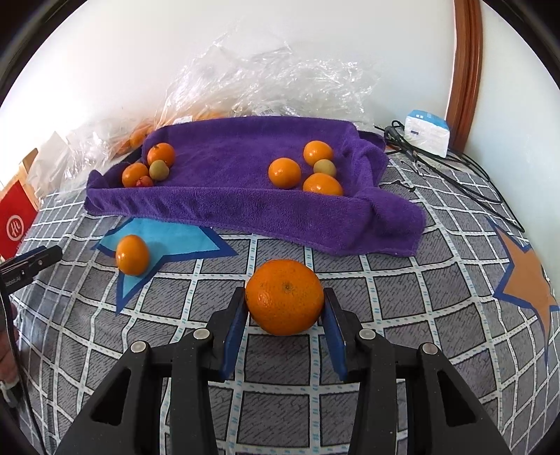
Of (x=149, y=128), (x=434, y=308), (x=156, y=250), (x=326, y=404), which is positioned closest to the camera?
(x=326, y=404)

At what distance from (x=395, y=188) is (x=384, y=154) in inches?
1.53

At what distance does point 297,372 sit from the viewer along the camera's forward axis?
0.342ft

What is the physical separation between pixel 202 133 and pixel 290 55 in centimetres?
24.2

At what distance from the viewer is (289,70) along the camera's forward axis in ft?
1.039

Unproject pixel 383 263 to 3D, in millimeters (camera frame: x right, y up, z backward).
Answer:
(76, -19, -153)

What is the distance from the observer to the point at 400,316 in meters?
0.122

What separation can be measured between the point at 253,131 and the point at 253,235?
0.686ft

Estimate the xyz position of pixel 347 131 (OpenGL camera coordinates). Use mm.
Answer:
(88, 148, -264)

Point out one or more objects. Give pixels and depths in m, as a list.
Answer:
- towel (245, 207): 0.163 m
- loose orange (132, 254): 0.139 m
- soft quilt (280, 385): 0.099 m

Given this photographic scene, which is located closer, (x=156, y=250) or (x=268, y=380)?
(x=268, y=380)

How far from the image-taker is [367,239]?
0.154 m

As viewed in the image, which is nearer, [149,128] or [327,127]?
[327,127]

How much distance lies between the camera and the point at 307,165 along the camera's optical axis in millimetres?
242

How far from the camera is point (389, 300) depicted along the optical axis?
0.131 metres

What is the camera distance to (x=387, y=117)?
412mm

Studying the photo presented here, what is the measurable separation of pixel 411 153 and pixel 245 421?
377 millimetres

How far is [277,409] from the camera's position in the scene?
8.9 cm
